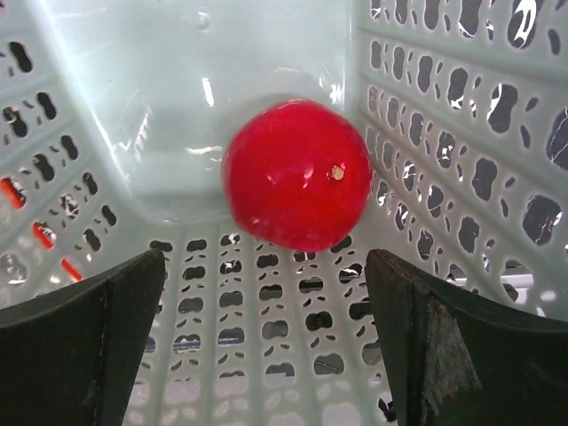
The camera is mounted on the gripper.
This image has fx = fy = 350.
How far from the camera would you say the red fruit seen at x=297, y=174 is?
[A] 6.0 inches [B] 2.7 inches

A

whats closer to the camera point x=522, y=78 or point x=457, y=216
[A] point x=457, y=216 [B] point x=522, y=78

B

Give the depth of the basket seen at x=462, y=106 relative to the camera.
[A] 4.5 inches [B] 1.9 inches [C] 7.0 inches [D] 2.9 inches

A

What's the length of the vector from the red fruit seen at x=297, y=174 to the basket seen at x=462, y=106?
[A] 2.7 inches [B] 7.2 inches [C] 1.6 inches [D] 4.4 inches

A

Is point x=106, y=373 or point x=337, y=239 the nearer one?
[A] point x=106, y=373 [B] point x=337, y=239

A

What is the depth value of point x=383, y=321?
[A] 5.0 inches [B] 7.8 inches [C] 12.3 inches [D] 19.2 inches

A

which of point x=201, y=176 and point x=42, y=54 does the camera see from farther away
[A] point x=201, y=176 [B] point x=42, y=54

A

